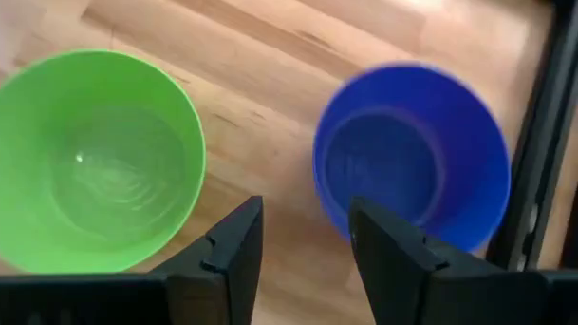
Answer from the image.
Operator: my fingertips and the green bowl at pixel (85,159): how far apart?
Robot: About 16.5 cm.
Operator: Does the blue-violet bowl at pixel (412,154) lie on the left-hand or right-hand side of the gripper?
Robot: Right.
Operator: Along the viewing direction, how far away is the black frame rail at pixel (540,144)?
Robot: About 23.5 cm.
Operator: can u tell if the black frame rail at pixel (540,144) is left or right of gripper
Robot: Right.
